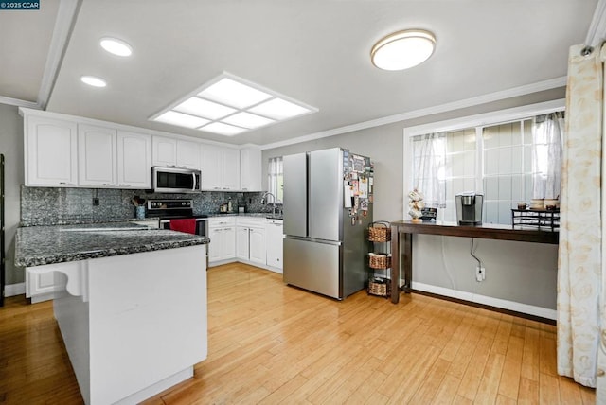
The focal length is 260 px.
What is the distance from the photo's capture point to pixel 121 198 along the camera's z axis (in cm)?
413

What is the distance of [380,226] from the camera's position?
11.8 ft

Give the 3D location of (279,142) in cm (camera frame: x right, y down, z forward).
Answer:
(-45, -116, 504)

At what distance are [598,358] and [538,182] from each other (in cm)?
168

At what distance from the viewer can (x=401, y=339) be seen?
2.22 m

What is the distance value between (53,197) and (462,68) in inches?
196

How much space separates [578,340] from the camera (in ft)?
5.54

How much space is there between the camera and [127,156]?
3908mm

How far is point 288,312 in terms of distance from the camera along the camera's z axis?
2.76 meters

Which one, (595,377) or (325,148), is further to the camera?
(325,148)

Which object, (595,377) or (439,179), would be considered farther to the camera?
(439,179)

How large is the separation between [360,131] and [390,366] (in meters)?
3.01

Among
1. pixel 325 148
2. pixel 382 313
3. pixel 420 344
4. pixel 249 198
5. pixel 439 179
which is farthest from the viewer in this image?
pixel 249 198

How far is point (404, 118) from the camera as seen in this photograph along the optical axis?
11.2 feet

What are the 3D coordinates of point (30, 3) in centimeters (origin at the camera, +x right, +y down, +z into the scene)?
(-167, -123, 161)

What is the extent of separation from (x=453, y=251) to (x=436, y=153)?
1195 millimetres

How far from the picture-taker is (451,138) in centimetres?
317

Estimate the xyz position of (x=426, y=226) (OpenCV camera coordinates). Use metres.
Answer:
(1.29, 0.25, 2.74)

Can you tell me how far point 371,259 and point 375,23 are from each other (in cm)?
253

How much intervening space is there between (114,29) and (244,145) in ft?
11.8

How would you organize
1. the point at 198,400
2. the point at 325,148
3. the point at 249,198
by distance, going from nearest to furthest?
the point at 198,400
the point at 325,148
the point at 249,198

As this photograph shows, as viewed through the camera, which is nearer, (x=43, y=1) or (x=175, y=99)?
(x=43, y=1)

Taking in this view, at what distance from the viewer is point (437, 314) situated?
2.70 meters
